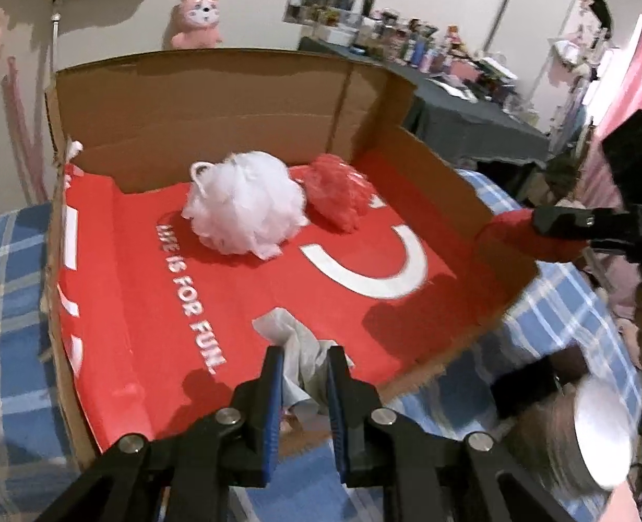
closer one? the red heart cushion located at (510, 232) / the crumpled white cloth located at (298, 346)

The crumpled white cloth, I think.

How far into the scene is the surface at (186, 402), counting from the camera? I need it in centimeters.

Depth: 16.4 centimeters.

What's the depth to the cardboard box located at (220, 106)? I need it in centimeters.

Close to 25.9 centimeters.

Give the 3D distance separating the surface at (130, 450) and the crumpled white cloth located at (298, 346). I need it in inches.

Around 2.9 inches.

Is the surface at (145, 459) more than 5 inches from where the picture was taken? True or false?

false

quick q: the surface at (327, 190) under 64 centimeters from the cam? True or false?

true

